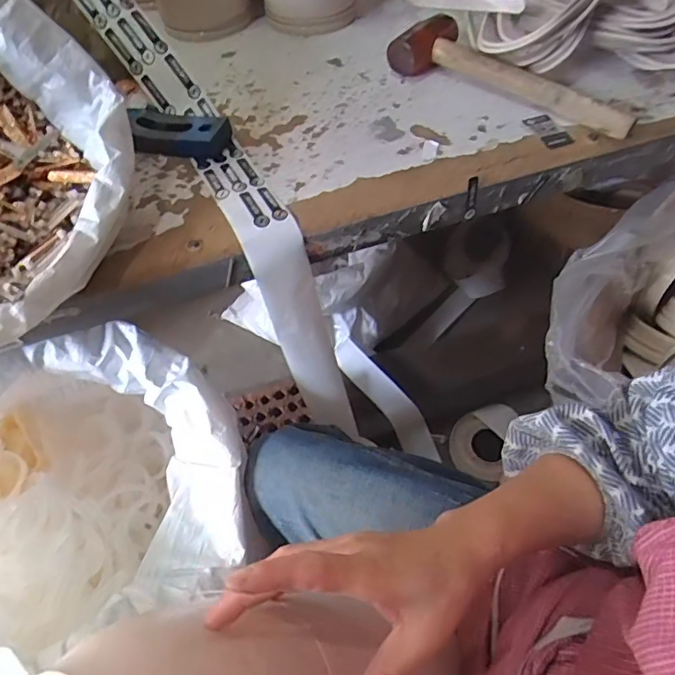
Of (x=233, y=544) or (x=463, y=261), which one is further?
(x=463, y=261)

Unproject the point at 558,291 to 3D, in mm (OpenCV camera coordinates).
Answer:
(268, -56, 639)

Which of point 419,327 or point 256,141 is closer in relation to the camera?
point 256,141

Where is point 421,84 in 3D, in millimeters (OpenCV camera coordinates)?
(102, -310, 640)

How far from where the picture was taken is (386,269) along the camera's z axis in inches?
43.19

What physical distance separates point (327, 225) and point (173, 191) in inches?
6.75

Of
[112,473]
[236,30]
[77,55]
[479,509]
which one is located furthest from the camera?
[236,30]

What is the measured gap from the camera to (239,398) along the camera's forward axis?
0.967 metres

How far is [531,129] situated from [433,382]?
560mm

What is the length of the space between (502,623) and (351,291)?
74.2 centimetres

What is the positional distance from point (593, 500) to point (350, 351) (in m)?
0.753

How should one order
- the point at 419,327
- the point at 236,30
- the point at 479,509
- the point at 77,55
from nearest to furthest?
the point at 479,509
the point at 77,55
the point at 236,30
the point at 419,327

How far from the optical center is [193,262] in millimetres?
486

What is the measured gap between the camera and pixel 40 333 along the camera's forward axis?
483 mm

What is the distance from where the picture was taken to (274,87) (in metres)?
0.665

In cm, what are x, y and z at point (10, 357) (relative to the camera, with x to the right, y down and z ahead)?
(-32.1, 2.0, 50.5)

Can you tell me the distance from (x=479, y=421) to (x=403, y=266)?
0.369m

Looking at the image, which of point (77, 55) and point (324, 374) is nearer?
point (77, 55)

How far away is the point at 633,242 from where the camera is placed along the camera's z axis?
0.645m

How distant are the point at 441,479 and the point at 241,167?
38.7cm

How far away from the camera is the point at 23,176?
0.472m

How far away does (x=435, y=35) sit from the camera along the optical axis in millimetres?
649

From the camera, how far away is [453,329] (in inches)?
48.67
